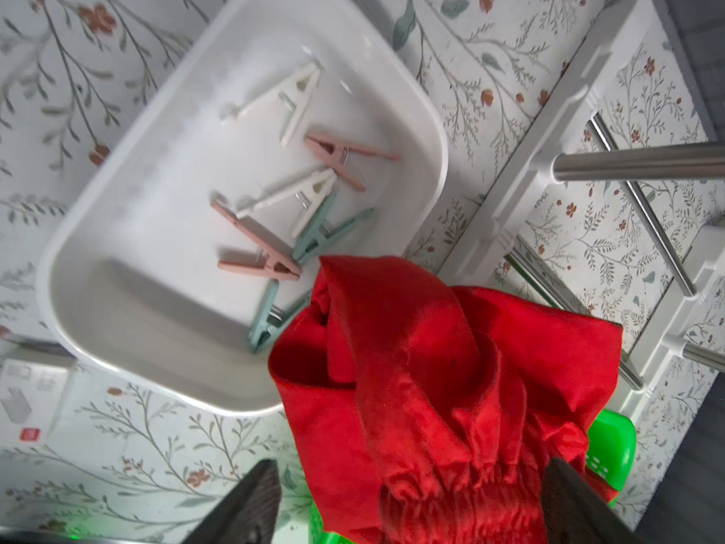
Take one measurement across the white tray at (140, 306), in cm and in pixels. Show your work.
Actual span ≈ 24.0 cm
Opposite edges: (122, 376), (383, 39)
Span in pixels = √((383 - 122)² + (376 - 39)²) = 426 px
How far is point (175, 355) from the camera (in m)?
0.235
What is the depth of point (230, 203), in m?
0.255
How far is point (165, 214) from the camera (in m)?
0.238
